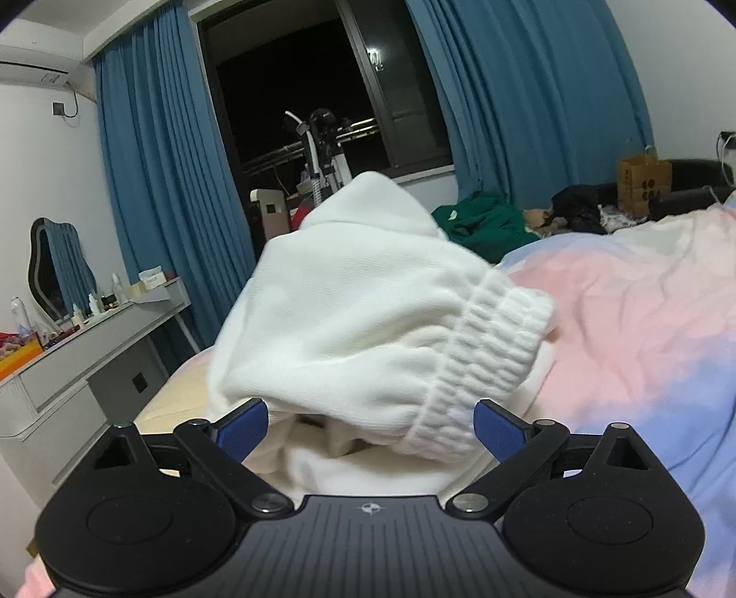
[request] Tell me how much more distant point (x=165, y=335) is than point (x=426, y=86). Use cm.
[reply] 30
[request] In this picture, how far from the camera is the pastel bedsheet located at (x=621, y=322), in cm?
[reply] 27
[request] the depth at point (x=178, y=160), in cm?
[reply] 158
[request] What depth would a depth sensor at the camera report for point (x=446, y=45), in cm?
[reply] 128
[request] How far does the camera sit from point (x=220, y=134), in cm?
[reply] 163
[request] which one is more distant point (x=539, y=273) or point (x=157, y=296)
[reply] point (x=157, y=296)
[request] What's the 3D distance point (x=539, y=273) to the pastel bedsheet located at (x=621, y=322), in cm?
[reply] 18
